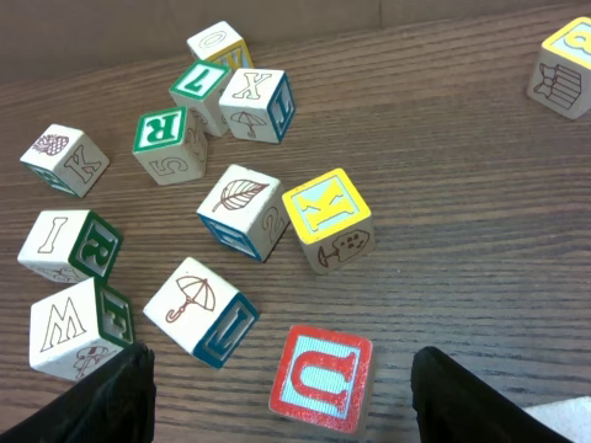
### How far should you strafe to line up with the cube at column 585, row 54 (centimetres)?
13.1 right

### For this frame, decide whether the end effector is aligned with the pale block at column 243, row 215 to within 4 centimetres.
yep

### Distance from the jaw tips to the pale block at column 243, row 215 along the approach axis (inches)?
3.4

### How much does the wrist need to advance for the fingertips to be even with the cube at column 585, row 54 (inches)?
4.8

